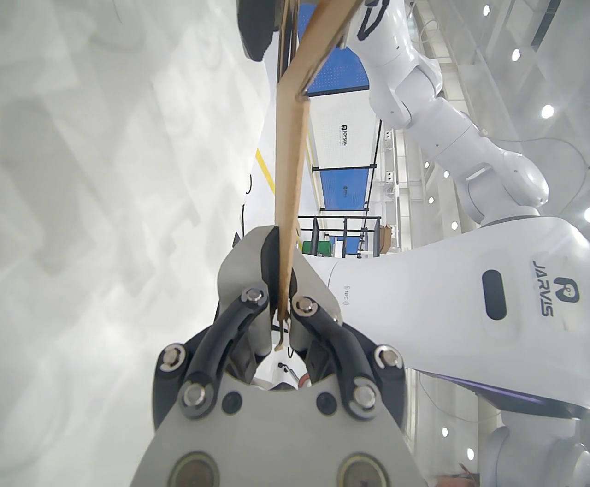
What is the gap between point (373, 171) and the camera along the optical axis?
3.594 metres

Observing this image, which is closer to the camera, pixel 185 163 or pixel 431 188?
pixel 185 163

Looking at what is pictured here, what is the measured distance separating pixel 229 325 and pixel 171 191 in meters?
0.220

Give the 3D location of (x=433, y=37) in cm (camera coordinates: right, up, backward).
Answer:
(336.9, 465.2, -444.5)

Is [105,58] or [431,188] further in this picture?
[431,188]

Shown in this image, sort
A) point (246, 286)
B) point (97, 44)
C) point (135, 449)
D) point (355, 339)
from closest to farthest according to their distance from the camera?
point (355, 339) < point (246, 286) < point (97, 44) < point (135, 449)

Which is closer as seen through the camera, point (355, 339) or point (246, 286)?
point (355, 339)

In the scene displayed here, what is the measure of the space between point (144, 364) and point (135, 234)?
0.129 m

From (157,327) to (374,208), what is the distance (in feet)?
17.874

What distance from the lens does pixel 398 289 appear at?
38.9cm

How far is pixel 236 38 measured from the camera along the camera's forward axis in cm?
35.9

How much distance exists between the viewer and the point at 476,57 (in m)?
3.871

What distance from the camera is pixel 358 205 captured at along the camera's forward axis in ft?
13.476

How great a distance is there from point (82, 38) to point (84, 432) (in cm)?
29.7

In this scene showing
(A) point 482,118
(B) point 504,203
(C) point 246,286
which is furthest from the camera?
(A) point 482,118

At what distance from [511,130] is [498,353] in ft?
17.112

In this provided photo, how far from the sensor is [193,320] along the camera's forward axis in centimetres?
29.2

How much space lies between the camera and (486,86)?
3.790 metres

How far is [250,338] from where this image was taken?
0.279ft

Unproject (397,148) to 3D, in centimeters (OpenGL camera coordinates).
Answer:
(274.7, 235.0, -514.3)

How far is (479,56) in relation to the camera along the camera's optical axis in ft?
12.479

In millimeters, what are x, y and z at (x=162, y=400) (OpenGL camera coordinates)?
(-34, -44, -61)

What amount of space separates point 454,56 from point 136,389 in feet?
23.212
